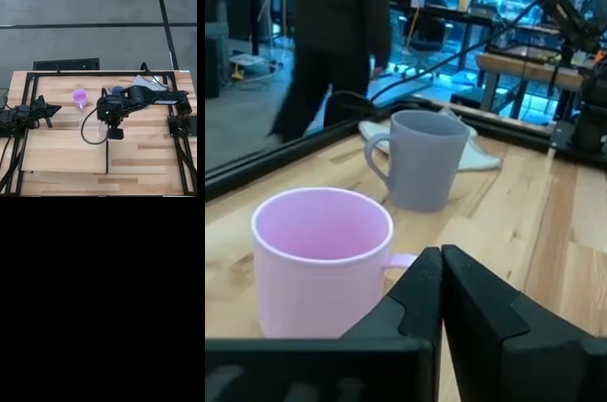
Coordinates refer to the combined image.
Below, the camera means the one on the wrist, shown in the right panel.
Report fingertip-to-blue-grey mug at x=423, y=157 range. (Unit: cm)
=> Distance from the fingertips to the blue-grey mug at x=423, y=157: 30.4 cm.
